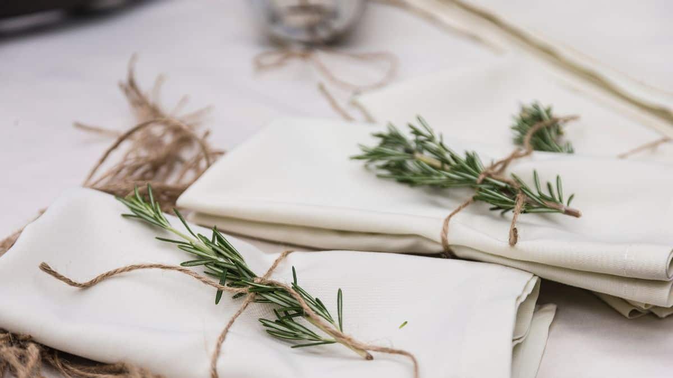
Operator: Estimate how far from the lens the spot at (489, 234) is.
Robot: 40.6 centimetres
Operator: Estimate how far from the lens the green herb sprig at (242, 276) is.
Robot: 38.5 centimetres
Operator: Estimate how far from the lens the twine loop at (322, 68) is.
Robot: 63.8 centimetres
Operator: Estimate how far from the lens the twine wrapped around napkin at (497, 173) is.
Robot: 43.0 centimetres
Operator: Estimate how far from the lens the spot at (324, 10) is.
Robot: 63.9 centimetres
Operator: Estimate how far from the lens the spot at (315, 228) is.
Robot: 43.9 centimetres
